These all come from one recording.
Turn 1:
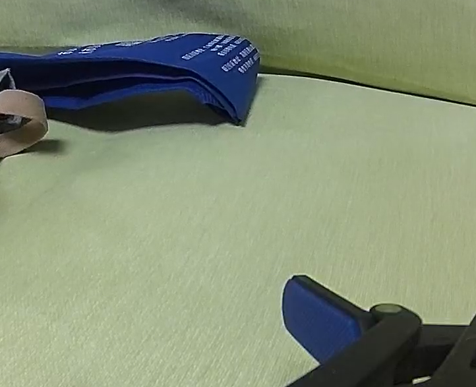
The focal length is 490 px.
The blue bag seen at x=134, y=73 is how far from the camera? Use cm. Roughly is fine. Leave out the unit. 43
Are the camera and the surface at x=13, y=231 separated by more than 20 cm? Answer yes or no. Yes
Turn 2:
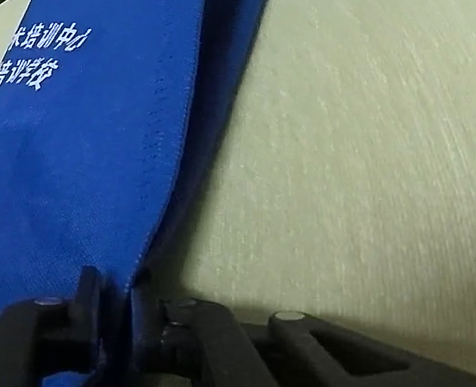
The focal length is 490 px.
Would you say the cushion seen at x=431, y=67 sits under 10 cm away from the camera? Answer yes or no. No
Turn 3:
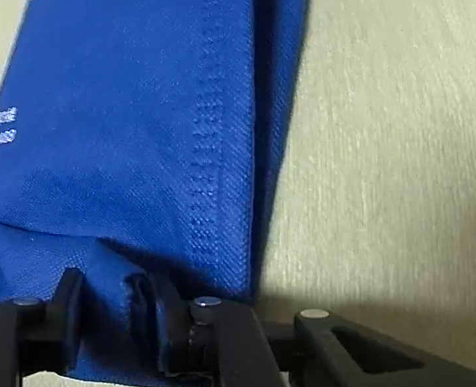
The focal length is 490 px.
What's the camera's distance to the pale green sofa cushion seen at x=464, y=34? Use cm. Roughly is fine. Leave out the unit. 14
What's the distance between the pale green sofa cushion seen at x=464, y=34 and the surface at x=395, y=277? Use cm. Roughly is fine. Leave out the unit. 8
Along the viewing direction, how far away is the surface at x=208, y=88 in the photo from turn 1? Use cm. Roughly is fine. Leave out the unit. 41
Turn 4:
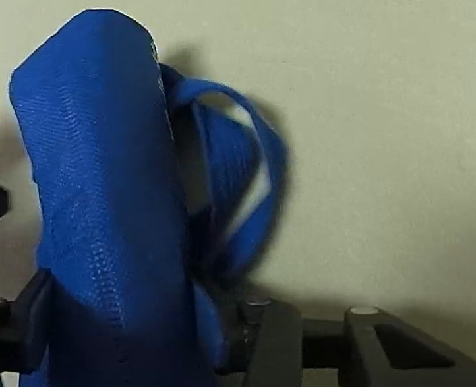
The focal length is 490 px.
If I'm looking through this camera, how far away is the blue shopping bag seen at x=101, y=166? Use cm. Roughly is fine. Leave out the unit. 12
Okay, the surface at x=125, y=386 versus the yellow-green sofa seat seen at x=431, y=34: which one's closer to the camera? surface at x=125, y=386
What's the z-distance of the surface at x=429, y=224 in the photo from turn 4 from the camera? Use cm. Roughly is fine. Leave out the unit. 15
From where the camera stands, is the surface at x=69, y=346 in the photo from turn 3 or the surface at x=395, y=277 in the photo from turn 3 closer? surface at x=69, y=346 in the photo from turn 3
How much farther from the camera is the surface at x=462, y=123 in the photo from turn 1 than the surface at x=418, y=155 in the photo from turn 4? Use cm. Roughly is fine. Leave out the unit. 26
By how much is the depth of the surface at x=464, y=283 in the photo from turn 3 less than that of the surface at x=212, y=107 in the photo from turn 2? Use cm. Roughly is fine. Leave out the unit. 7
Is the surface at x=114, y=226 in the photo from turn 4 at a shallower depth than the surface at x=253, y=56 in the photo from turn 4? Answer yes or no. Yes
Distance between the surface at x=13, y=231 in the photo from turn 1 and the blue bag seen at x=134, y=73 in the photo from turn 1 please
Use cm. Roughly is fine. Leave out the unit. 19
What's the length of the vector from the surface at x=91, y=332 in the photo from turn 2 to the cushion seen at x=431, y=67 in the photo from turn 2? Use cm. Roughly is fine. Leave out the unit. 14
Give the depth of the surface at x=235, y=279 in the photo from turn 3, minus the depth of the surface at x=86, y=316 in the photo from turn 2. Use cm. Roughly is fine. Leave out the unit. 5
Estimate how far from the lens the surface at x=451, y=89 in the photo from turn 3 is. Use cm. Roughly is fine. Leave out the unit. 14
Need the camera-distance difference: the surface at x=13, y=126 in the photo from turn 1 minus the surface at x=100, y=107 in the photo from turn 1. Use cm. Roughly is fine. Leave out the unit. -10
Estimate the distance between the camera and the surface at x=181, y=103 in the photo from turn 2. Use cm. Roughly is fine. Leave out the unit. 15
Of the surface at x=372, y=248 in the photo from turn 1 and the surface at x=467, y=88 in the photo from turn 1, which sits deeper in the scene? surface at x=467, y=88 in the photo from turn 1
